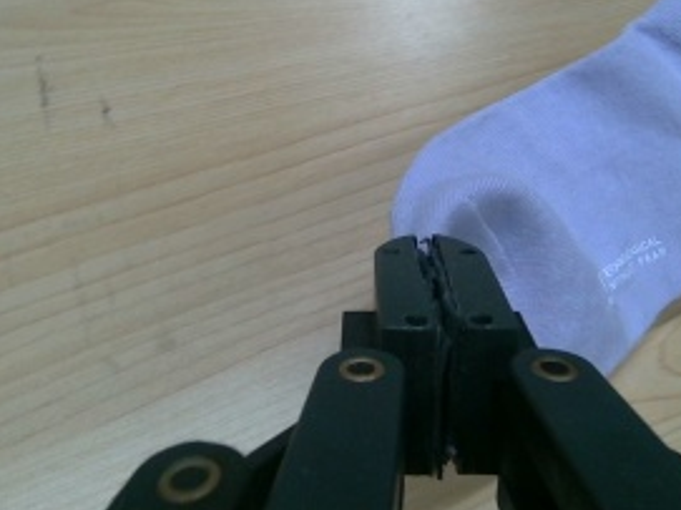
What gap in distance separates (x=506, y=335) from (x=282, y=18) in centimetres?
21.5

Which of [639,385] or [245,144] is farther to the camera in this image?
[245,144]

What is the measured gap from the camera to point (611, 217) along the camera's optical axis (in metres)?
0.164

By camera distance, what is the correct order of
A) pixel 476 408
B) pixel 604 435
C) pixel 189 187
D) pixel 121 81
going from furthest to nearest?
pixel 121 81, pixel 189 187, pixel 476 408, pixel 604 435

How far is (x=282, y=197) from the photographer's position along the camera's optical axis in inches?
7.80

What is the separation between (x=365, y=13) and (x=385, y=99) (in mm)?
55

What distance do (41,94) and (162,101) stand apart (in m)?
0.046

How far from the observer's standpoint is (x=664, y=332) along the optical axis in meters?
0.180

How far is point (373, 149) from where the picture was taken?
0.212 metres

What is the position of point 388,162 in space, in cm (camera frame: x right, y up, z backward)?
(1.9, 3.6, -20.9)

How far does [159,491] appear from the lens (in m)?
0.058

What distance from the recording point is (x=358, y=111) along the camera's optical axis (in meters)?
0.222

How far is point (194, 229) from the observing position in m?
0.189

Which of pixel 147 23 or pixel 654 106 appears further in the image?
pixel 147 23

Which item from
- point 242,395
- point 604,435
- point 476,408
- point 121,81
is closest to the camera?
point 604,435

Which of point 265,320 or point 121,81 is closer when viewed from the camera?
point 265,320

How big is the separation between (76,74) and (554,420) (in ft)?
0.742

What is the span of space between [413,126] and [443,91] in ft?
0.084

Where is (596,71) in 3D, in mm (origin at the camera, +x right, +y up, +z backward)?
(82, 58, -168)

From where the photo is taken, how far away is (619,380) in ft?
0.559

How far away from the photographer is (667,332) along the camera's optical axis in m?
0.180

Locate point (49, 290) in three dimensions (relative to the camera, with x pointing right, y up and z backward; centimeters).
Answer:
(-9.1, -1.1, -17.5)

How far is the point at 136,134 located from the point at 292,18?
92mm
